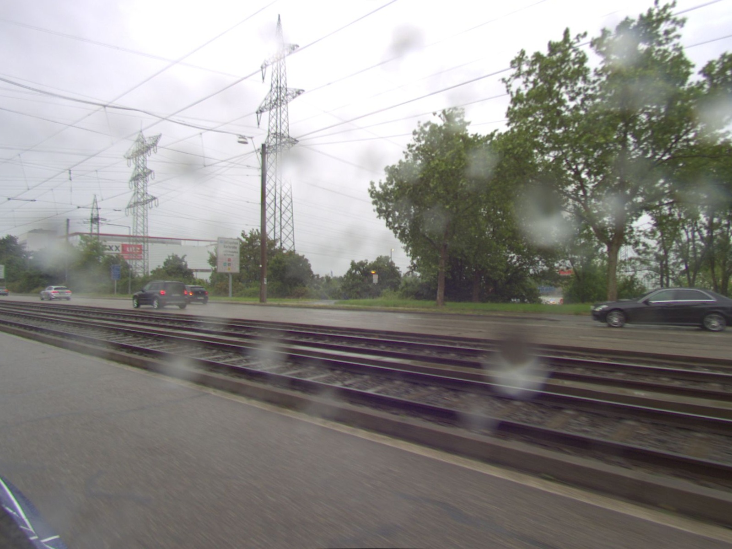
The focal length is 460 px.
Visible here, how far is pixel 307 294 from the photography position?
49155mm

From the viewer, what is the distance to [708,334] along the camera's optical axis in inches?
537

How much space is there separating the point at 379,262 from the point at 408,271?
20180mm

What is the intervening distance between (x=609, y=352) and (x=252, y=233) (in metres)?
55.0

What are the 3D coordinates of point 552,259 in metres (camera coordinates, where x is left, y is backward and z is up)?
(-16.70, -40.43, 1.31)

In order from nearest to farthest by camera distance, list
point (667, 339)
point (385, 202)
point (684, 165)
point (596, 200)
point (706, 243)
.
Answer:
point (667, 339), point (684, 165), point (596, 200), point (385, 202), point (706, 243)

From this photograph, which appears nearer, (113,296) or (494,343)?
(494,343)

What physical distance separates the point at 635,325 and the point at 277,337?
12250 millimetres

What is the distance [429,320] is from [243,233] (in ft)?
149

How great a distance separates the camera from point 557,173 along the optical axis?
72.0 ft

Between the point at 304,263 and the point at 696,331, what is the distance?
1571 inches

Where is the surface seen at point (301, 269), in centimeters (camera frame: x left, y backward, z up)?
(705, -5022, 58)

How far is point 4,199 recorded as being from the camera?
22.7 metres

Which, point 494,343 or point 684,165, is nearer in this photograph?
point 494,343

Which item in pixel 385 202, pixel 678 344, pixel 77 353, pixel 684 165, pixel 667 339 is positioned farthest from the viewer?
pixel 385 202

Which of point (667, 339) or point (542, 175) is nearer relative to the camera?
point (667, 339)

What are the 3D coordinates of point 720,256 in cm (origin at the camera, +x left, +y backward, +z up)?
(-3013, -3827, 148)

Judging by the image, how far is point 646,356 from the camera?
851 centimetres

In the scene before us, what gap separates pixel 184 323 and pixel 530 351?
44.4 ft

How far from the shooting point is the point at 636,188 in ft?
74.5

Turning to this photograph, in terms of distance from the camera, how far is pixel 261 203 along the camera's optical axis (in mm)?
34787

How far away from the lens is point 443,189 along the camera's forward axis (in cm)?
2846

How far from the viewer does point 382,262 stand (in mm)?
66245
